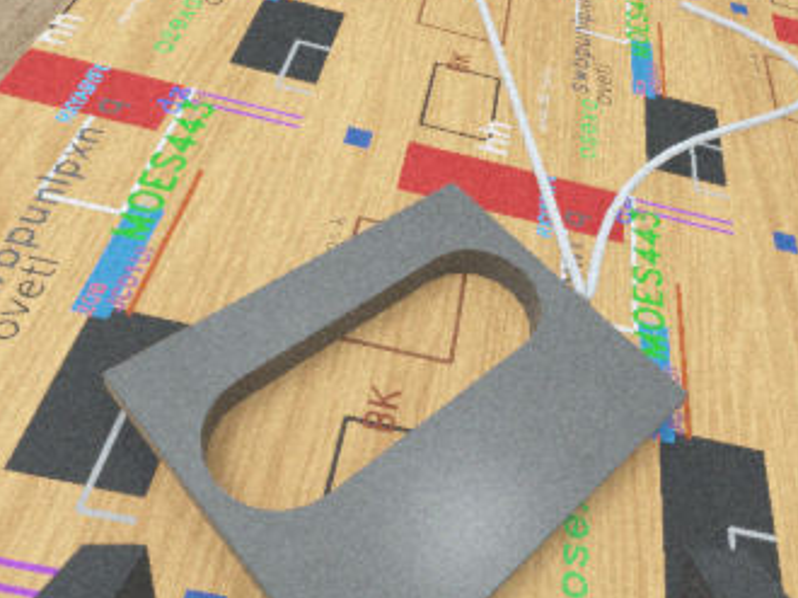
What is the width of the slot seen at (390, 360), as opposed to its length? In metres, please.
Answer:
0.036
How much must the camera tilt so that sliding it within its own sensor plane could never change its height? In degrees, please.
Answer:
37
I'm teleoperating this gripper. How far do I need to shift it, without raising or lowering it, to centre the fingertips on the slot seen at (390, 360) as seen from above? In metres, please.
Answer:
0.064
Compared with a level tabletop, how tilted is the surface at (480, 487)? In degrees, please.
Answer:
0
